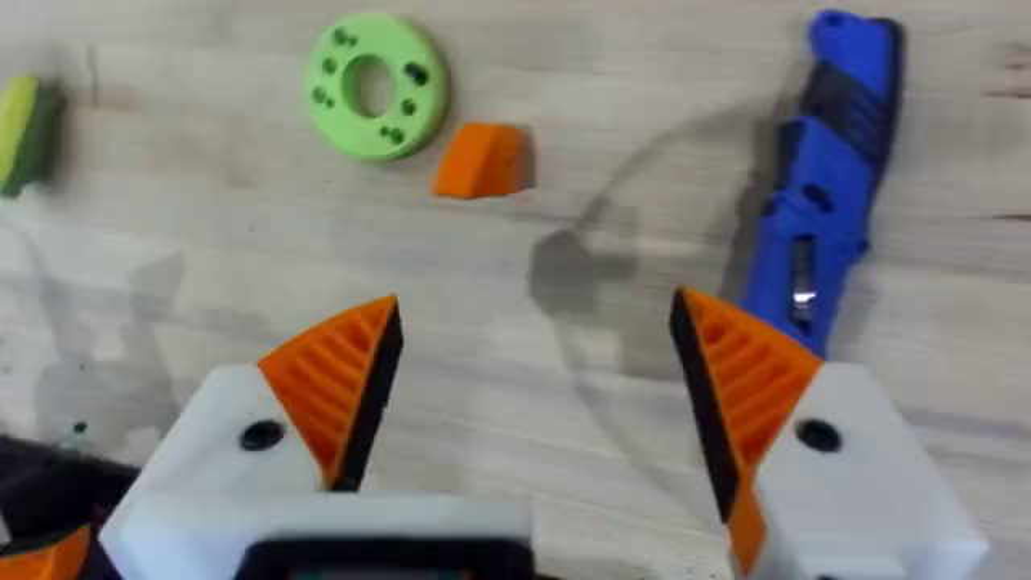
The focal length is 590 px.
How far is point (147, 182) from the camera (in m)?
0.432
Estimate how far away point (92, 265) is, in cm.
45.8
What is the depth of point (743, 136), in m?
0.331
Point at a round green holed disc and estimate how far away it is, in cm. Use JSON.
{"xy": [366, 37], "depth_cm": 35.3}
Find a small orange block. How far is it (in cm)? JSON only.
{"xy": [480, 169], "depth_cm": 29.3}
